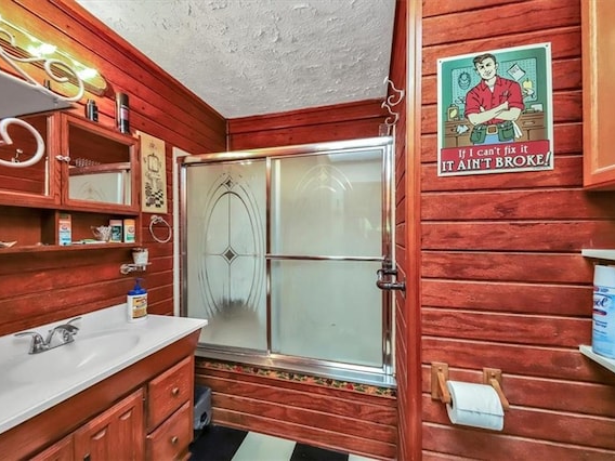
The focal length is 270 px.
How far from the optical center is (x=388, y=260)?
71.4 inches

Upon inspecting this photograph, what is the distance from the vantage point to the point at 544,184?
0.78 meters

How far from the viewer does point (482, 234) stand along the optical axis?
821mm

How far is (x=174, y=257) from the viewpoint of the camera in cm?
202

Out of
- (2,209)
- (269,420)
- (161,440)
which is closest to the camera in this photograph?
(2,209)

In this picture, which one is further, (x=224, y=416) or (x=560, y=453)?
(x=224, y=416)

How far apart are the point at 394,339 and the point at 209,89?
2198 mm

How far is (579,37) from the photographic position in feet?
2.47

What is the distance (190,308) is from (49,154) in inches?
55.9

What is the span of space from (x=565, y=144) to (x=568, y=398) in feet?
2.31

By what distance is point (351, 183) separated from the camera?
6.53ft

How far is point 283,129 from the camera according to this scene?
254cm

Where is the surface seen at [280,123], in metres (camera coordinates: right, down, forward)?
(-0.25, -0.99, 2.53)

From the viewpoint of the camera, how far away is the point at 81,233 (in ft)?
4.46

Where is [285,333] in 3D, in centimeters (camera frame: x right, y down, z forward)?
(-17, 79, 209)

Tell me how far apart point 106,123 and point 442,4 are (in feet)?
5.53

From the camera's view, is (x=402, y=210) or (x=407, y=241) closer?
(x=407, y=241)

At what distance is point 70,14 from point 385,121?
193cm

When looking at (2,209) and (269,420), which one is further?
(269,420)

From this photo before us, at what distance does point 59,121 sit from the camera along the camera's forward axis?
3.82 feet

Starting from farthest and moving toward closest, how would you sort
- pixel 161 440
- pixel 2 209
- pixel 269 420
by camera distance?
1. pixel 269 420
2. pixel 161 440
3. pixel 2 209

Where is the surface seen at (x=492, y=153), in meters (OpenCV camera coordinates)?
(0.53, -0.22, 0.80)

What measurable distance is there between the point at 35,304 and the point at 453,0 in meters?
1.95
